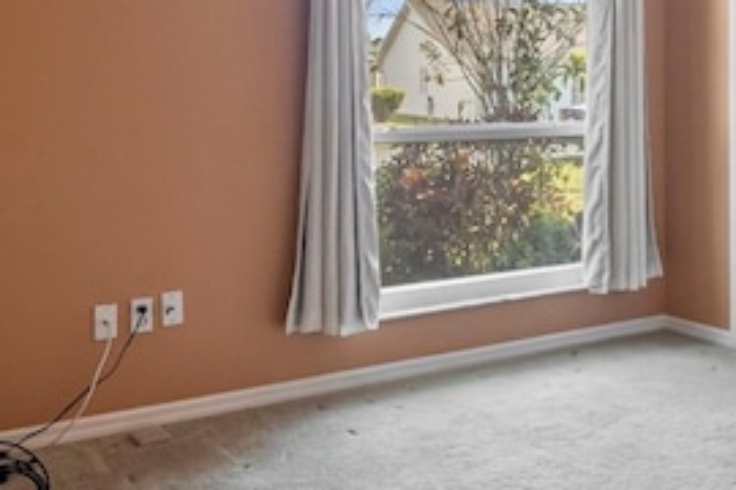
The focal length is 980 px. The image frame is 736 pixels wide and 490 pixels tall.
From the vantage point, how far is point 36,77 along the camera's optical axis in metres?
3.30

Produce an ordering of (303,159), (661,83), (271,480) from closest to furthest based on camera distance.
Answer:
1. (271,480)
2. (303,159)
3. (661,83)

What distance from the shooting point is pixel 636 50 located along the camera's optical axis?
420 centimetres

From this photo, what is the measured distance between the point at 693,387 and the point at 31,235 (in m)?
2.42

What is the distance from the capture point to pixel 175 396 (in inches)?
144

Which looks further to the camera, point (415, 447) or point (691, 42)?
point (691, 42)

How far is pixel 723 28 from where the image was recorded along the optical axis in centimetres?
414

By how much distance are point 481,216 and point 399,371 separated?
2.46 feet

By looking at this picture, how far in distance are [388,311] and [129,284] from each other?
101cm

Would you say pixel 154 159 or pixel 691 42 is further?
pixel 691 42

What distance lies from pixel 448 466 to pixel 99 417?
3.94ft

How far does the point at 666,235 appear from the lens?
15.0ft

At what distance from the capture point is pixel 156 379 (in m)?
3.62

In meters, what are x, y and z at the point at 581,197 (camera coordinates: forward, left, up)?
(4.42, -0.98, 0.22)

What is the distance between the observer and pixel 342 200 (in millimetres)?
3682

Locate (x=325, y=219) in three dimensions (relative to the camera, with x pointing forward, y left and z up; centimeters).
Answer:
(366, 14, 10)

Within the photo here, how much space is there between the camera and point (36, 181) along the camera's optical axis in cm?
334

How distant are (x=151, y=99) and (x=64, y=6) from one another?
0.41 m

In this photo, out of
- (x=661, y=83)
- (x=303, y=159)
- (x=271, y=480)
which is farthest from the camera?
(x=661, y=83)

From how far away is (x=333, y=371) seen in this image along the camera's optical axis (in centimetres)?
391

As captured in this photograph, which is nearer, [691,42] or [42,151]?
[42,151]

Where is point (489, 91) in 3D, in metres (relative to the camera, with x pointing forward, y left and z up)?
(4.18, -0.52, 0.66)

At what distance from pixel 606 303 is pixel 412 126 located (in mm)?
1276
